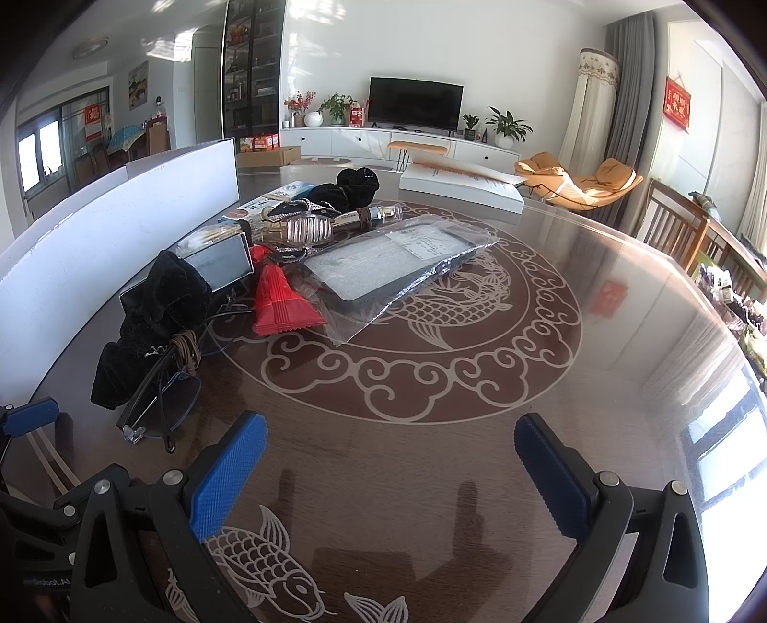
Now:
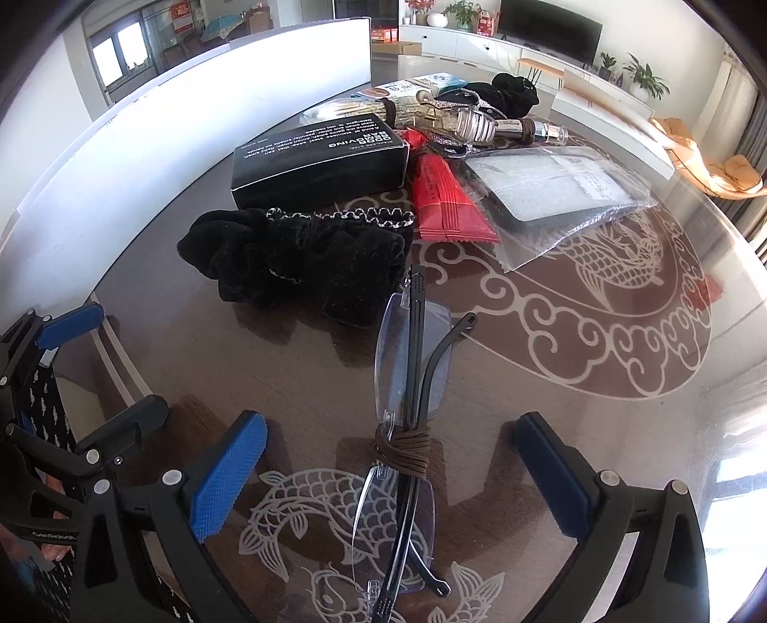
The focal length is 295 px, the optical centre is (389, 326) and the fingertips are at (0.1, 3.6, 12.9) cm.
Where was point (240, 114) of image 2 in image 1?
[129, 248]
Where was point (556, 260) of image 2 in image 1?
[387, 324]
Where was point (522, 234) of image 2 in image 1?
[354, 311]
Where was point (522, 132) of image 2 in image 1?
[360, 221]
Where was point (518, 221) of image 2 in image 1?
[346, 302]
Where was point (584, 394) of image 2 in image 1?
[431, 425]
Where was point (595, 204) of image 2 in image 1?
[424, 264]
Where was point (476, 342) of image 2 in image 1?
[318, 408]
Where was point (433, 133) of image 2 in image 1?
[275, 245]
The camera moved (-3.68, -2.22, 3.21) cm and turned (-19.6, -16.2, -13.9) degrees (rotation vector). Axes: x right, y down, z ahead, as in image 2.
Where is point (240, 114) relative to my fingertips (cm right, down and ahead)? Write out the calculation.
In image 1: (129, 248)
Lens distortion: too large to triangulate
Estimated depth ≈ 17.8 cm
Right of the camera ≈ -12.6 cm
Down from the camera ≈ -18.0 cm
Offset = (right, down, depth) - fingertips = (-12.6, -18.0, 17.8) - (0.1, 3.6, 12.9) = (-12.7, -21.6, 4.9) cm
Is that point where the fingertips would close? no
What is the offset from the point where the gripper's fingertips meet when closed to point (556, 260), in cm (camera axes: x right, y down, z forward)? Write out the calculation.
In image 1: (387, 324)
Lens distortion: too large to triangulate
Estimated depth ≈ 15.3 cm
Right of the camera ≈ 10.0 cm
Down from the camera ≈ -3.9 cm
Offset = (right, down, depth) - fingertips = (10.0, -3.9, 15.3) - (0.1, 3.6, 12.9) = (9.9, -7.5, 2.4) cm
Is that point where the fingertips would close? no
